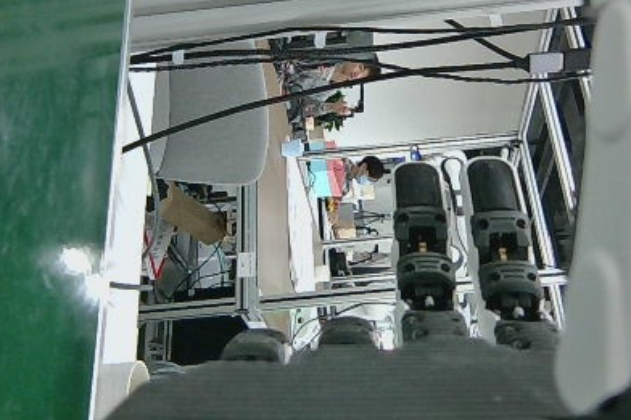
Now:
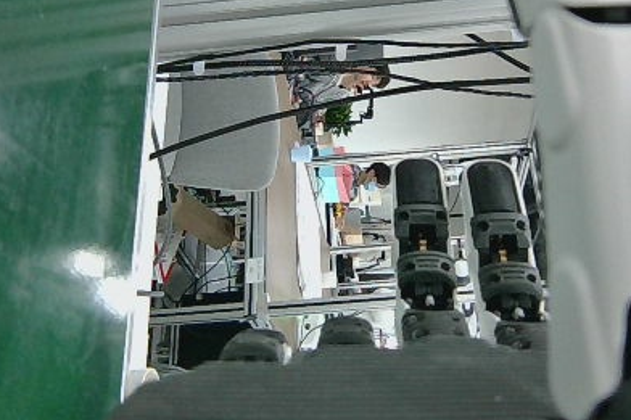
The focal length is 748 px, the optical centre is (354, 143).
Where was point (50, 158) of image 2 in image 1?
[37, 151]
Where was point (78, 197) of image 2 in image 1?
[65, 190]
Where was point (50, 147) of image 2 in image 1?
[36, 140]
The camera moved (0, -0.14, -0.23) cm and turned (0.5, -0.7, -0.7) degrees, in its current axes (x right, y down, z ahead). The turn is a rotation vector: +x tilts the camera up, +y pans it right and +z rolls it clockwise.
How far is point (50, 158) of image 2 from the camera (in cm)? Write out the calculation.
Match in image 1: (37, 151)
Lens distortion: small
Without the rotation = (37, 151) rotated by (-0.5, 0.7, 0.7) degrees = (48, 154)
Shift in y = 154 - 158 = -4 px, too small to triangulate
Depth by eye ~ 22.8 cm
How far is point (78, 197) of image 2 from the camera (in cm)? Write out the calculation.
Match in image 1: (65, 190)
Lens distortion: small
Without the rotation = (65, 190) rotated by (-0.5, 0.7, 0.7) degrees = (75, 193)
Shift in y = 193 - 197 = -4 px, too small to triangulate
Depth by eye ~ 24.7 cm
